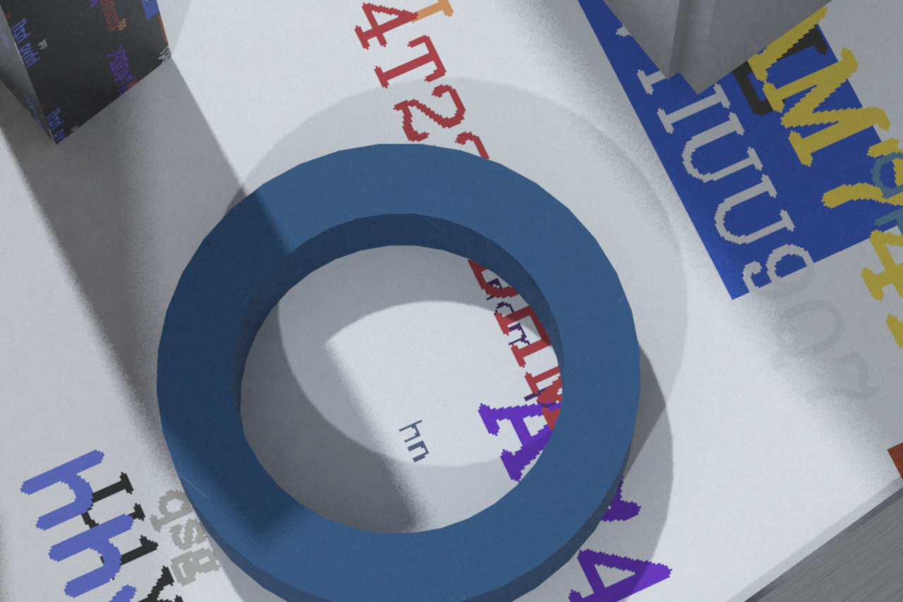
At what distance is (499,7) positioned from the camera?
75.1 cm

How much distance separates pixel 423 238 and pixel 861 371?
4.26 inches

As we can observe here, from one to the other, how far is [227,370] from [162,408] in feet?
0.056

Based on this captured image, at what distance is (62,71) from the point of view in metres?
0.708

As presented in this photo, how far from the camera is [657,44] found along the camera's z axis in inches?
28.86

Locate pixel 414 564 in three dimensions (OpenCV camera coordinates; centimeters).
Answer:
(-0.8, 5.9, 68.6)

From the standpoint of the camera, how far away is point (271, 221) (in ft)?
2.328

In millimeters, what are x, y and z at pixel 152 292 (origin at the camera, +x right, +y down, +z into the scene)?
(-71, -2, 730)

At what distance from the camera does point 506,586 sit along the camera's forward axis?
68.7 centimetres

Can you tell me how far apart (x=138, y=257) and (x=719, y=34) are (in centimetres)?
14.8

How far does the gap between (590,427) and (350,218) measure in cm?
7.4

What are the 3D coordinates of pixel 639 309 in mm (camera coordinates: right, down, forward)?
(45, 2, 727)

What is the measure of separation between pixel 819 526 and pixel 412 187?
12.3cm

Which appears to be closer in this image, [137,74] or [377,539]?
[377,539]

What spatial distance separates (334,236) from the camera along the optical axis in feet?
2.348

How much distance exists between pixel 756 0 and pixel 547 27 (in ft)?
0.205

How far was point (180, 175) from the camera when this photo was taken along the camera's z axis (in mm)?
739

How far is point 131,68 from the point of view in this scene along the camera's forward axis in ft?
2.411

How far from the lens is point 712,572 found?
709mm
